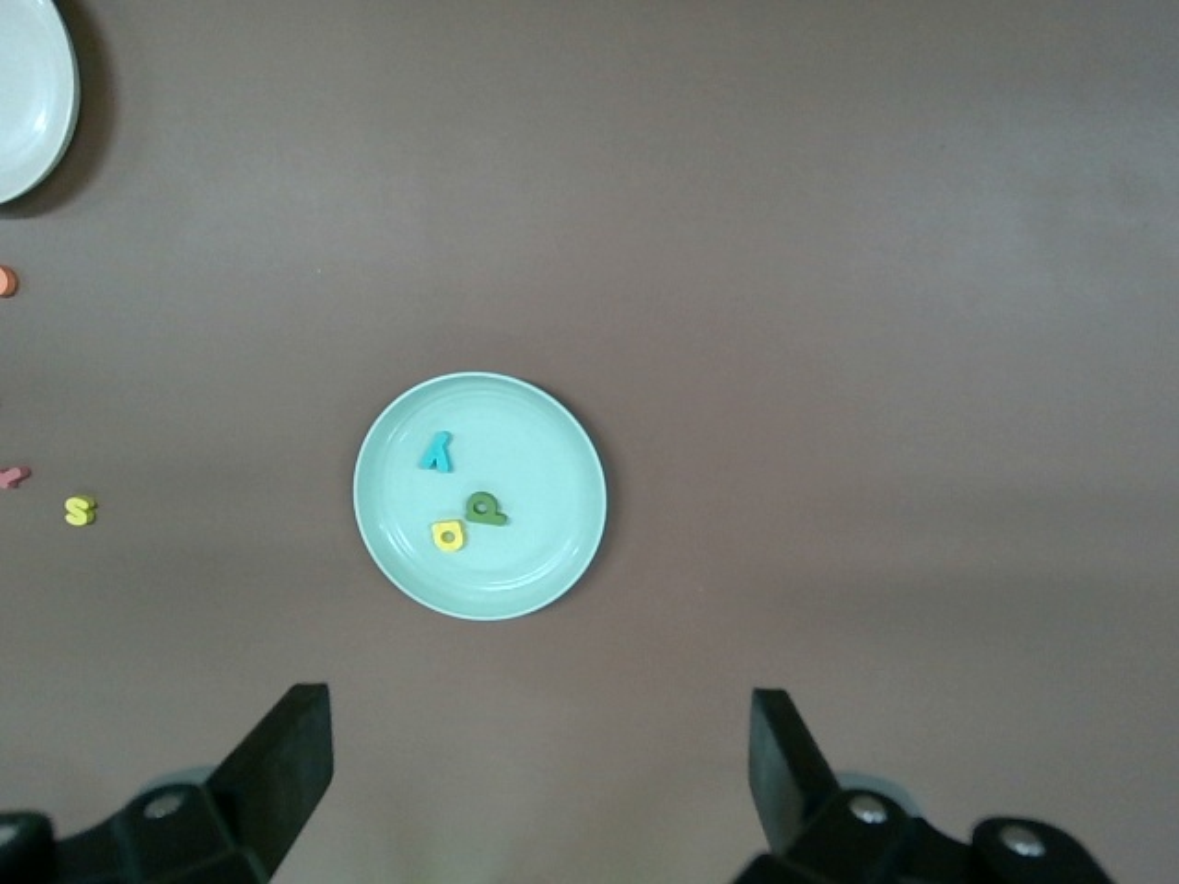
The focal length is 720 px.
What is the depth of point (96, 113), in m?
0.544
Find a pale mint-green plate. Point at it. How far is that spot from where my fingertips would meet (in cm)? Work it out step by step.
Where the fingertips would meet: at (547, 704), depth ≈ 16.4 cm
Pale mint-green plate: at (518, 450), depth ≈ 56.6 cm
Ahead = object depth - fingertip depth = 56.6 - 16.4 = 40.2 cm
Right of the fingertips ≈ -4.9 cm
Down from the fingertips ≈ -5.5 cm
Total distance = √(ahead² + right² + down²) = √(40.2² + (-4.9)² + (-5.5)²) = 40.9 cm
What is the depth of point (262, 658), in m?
0.620
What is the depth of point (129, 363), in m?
0.579
